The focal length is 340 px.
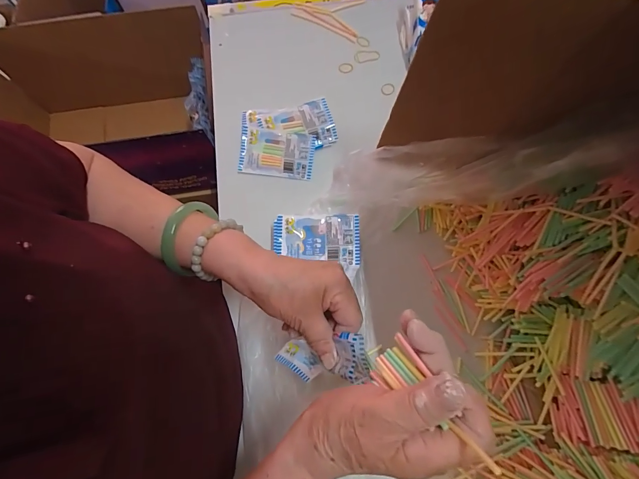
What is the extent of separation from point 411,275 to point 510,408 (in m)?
0.18

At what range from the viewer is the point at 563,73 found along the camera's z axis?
0.932 feet

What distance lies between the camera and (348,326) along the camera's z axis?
0.30 metres

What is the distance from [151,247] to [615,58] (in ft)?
1.39

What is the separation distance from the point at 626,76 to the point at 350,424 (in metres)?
0.35

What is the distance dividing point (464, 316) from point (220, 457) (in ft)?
1.02

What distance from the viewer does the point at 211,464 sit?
0.31m

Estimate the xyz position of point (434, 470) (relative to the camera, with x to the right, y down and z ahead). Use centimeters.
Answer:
(6.7, 13.5, 19.7)

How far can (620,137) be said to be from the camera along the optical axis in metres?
0.29

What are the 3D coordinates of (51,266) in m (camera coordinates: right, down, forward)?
(-0.165, 0.017, 0.207)

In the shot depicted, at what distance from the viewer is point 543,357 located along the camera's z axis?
14.55 inches

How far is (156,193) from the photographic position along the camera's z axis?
342 mm

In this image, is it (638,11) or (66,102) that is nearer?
(638,11)

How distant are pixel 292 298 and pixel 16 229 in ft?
0.63

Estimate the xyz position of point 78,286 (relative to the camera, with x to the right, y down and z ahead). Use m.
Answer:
(-0.155, 0.030, 0.216)

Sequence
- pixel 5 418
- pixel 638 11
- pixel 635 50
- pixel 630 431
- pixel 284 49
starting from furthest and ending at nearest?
pixel 284 49 → pixel 630 431 → pixel 635 50 → pixel 638 11 → pixel 5 418

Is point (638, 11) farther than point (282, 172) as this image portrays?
No

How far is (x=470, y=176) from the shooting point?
361mm

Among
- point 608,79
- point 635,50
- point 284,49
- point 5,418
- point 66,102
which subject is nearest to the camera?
point 5,418

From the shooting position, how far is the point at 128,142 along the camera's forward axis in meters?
0.54

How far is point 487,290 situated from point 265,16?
57.0 cm

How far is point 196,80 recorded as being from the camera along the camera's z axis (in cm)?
70.6

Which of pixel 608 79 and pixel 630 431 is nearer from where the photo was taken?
pixel 608 79
